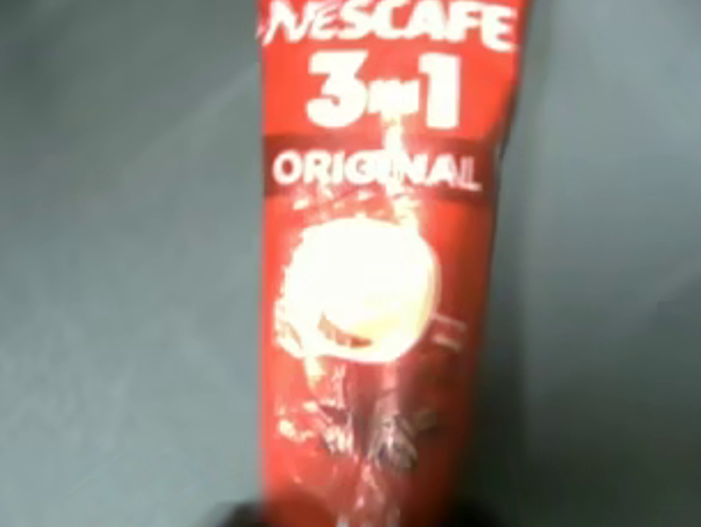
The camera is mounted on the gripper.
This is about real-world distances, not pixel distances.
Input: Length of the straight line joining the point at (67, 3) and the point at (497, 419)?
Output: 3.3 in.
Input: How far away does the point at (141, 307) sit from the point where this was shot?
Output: 4.1 in.
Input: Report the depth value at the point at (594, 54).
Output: 3.8 in.
